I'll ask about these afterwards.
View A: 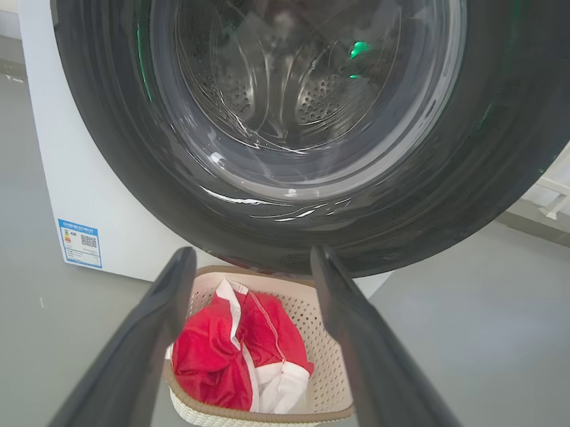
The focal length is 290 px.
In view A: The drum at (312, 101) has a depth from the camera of 41.3 centimetres.
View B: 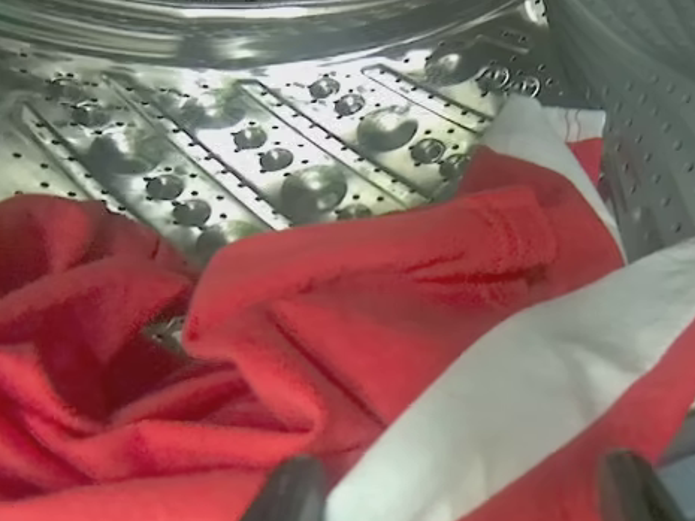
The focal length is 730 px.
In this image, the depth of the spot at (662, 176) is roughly 23.9 centimetres.
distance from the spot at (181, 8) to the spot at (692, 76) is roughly 24.4 centimetres
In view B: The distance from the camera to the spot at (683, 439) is 12.2 centimetres.
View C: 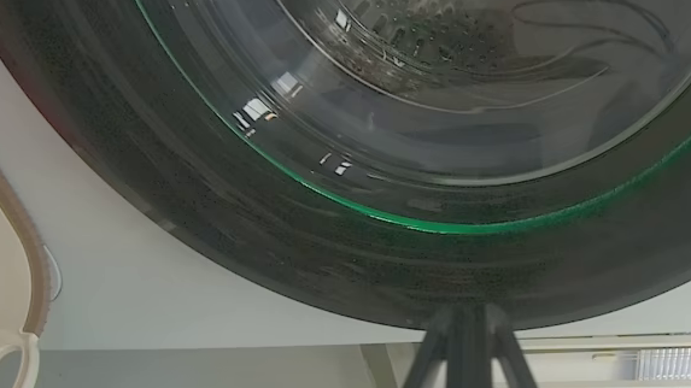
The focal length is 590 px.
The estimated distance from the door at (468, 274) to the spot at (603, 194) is 10.0 centimetres.
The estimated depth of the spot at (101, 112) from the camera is 37.0 centimetres.
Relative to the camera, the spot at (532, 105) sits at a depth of 36.3 centimetres.
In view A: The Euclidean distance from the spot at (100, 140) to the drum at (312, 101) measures 28.9 centimetres.
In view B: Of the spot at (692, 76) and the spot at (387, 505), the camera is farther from the spot at (692, 76).
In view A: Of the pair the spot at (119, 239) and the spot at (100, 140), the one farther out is the spot at (119, 239).
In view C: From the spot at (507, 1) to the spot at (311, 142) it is 14.7 centimetres.
